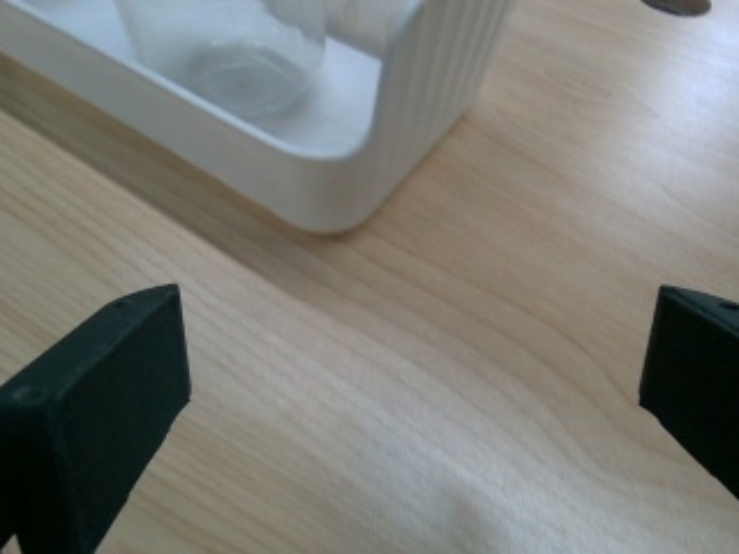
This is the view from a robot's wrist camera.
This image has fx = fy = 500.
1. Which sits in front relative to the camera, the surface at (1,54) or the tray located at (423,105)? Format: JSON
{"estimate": "tray located at (423,105)"}
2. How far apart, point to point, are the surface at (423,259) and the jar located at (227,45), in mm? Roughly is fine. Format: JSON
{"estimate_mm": 108}
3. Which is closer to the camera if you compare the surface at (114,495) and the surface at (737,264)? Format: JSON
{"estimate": "surface at (114,495)"}
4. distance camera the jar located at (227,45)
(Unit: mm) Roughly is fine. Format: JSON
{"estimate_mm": 185}
